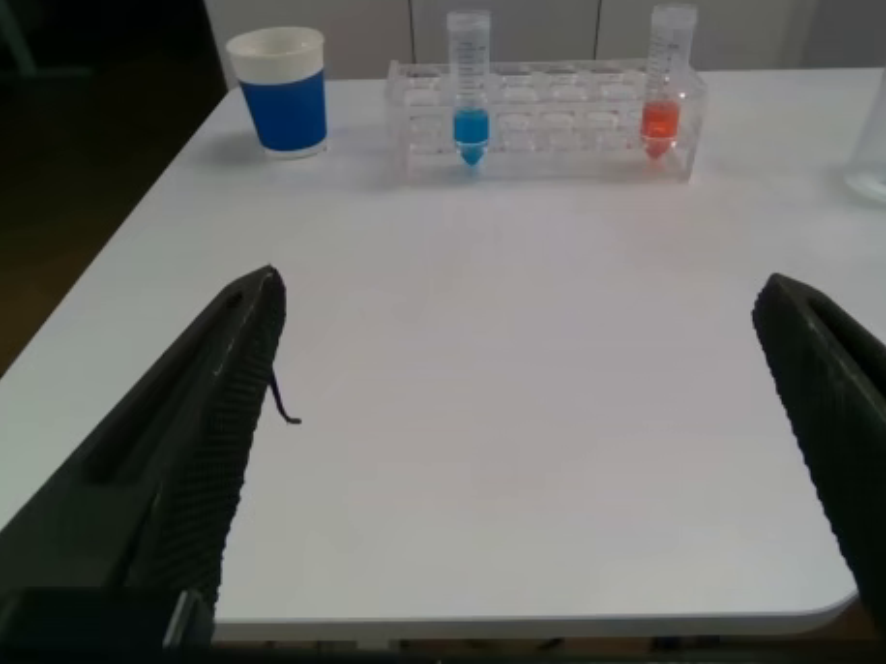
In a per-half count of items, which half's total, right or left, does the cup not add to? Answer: right
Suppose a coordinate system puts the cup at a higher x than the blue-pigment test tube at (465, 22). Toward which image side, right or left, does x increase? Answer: left
